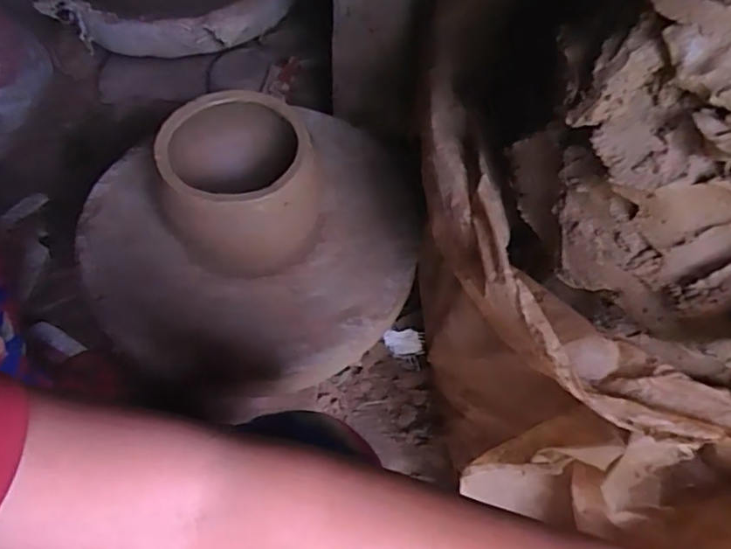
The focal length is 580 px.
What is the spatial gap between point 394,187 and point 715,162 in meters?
0.378

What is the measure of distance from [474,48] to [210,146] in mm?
265

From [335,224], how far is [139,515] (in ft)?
1.367

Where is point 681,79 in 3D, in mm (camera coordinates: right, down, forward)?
(154, -95, 283)

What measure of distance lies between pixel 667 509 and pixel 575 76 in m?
0.305

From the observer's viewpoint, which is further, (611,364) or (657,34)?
(611,364)

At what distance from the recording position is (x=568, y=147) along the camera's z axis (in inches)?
13.49

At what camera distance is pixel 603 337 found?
0.405 m

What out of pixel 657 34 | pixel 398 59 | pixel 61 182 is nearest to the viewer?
pixel 657 34

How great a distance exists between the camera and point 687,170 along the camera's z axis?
0.302m

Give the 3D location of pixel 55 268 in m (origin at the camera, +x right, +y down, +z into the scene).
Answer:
(-0.465, -0.009, 0.869)

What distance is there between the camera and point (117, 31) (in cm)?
80.1

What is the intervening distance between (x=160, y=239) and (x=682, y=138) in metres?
0.486

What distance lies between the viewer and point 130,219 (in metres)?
0.610

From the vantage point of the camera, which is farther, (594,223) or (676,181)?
(594,223)

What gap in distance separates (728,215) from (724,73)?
7.5 cm

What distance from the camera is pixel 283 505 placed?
240 millimetres

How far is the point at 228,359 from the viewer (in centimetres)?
53.4

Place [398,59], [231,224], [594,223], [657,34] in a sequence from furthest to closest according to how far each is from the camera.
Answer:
[398,59], [231,224], [594,223], [657,34]

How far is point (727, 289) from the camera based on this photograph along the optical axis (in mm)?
315

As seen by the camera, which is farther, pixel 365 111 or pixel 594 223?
pixel 365 111

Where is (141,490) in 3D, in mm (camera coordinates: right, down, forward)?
(-88, 85, 228)

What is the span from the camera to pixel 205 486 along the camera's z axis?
23.8 cm
